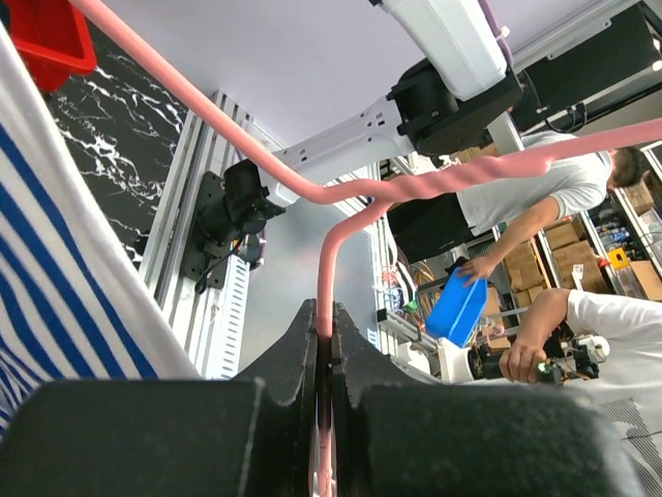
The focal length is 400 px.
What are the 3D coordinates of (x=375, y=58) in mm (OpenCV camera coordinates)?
(80, -357, 739)

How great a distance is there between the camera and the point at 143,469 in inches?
1.20

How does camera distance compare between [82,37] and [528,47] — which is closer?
[82,37]

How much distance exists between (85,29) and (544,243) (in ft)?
13.278

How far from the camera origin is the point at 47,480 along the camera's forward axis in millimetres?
29

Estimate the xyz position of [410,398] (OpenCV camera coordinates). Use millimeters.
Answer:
(8, 15, 41)

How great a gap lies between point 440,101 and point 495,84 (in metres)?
0.058

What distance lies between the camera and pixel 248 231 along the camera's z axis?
0.583m

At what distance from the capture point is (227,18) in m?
0.671

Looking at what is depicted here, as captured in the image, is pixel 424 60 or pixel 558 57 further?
pixel 558 57

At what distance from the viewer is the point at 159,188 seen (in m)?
0.588

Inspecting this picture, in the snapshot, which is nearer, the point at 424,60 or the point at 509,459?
the point at 509,459

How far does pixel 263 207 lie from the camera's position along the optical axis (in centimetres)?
54.3

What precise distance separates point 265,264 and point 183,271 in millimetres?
175

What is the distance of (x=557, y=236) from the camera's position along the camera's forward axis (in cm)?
380.0

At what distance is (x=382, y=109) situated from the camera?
471 millimetres

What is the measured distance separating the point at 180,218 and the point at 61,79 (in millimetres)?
222

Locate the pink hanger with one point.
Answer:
[328,269]
